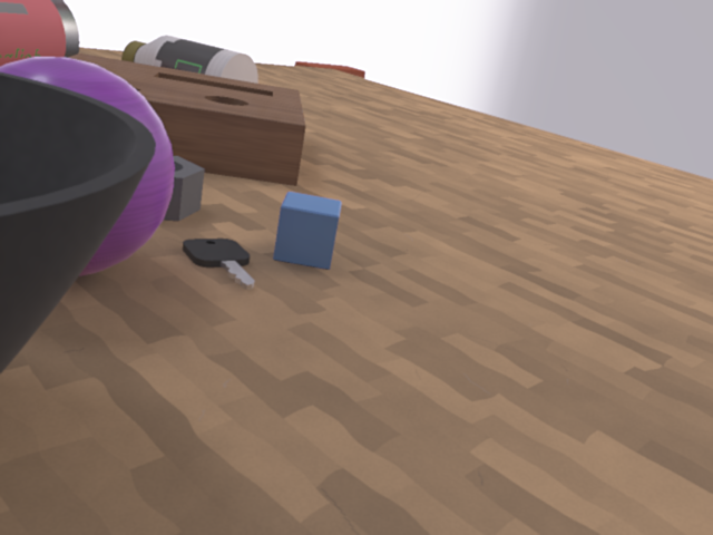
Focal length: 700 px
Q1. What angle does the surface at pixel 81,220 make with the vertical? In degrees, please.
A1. 22°.

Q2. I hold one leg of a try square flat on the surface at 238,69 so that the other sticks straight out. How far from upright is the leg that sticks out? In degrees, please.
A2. 90°.

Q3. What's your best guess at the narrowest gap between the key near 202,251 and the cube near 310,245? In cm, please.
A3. 1.1 centimeters.

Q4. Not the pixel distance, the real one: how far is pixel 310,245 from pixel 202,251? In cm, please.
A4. 4.4 centimeters.

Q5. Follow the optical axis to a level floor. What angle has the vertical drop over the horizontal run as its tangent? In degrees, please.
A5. 21°.

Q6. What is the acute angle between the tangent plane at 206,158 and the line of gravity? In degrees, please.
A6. 0°.

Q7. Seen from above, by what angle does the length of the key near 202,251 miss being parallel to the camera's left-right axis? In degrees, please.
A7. 59°.

